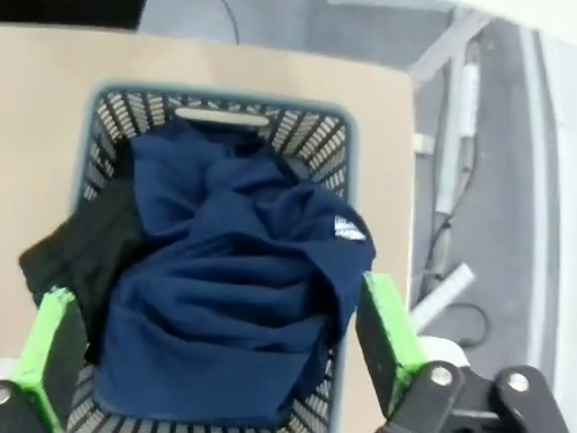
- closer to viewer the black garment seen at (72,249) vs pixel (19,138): the black garment seen at (72,249)
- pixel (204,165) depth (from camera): 15.4 in
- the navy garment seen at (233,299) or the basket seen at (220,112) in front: the navy garment
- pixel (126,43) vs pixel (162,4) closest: pixel (126,43)
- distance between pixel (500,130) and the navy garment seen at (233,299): 63.0 in
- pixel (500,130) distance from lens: 65.0 in
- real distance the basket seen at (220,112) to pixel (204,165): 2.3 in
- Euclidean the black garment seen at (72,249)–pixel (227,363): 5.4 in
